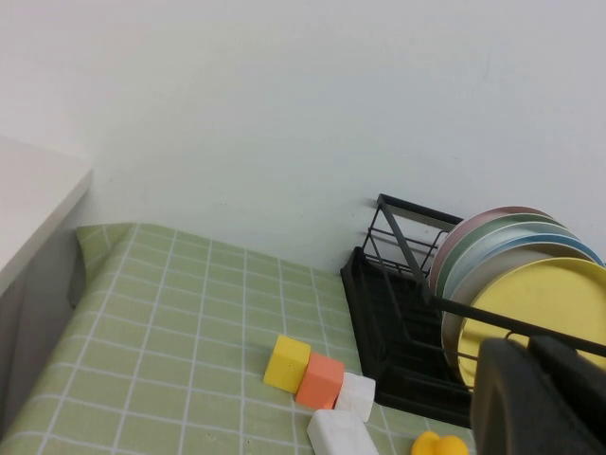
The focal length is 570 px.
<question>Is the surface at (56, 394) at less than 22 cm from the camera?</question>
<answer>no</answer>
<question>Depth of the surface at (114, 319) from the viewer, in cm? Roughly is fine. Tell me briefly.</question>
<answer>Roughly 57 cm.</answer>
<question>How far away from the viewer does the surface at (536, 171) sit, in cm? Roughly is fine. Tell me briefly.</question>
<answer>About 81 cm.</answer>
<question>Please determine how far apart the surface at (114, 319) and the surface at (256, 394) are. Answer in cm. Roughly is fine. Tell me briefly.</question>
<answer>Looks like 16 cm.</answer>
<question>closest to cam between the surface at (330, 416) and the surface at (581, 320)? Tell me briefly.</question>
<answer>That's the surface at (330, 416).</answer>
<question>Quick one: depth of the surface at (223, 80), in cm? Roughly is fine. Tell me briefly.</question>
<answer>I'd say 72 cm.</answer>
